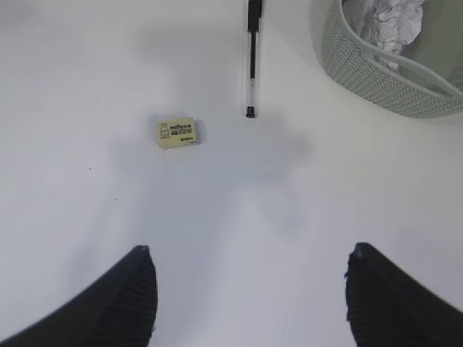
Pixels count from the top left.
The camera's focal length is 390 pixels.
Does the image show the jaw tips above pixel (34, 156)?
No
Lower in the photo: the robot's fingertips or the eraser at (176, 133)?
The robot's fingertips
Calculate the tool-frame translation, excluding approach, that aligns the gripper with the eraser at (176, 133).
Left 59 millimetres, down 31 millimetres
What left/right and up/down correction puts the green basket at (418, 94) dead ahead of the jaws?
Right 132 millimetres, up 6 millimetres
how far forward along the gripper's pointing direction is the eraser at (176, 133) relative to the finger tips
216 millimetres
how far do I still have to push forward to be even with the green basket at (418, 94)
193 millimetres
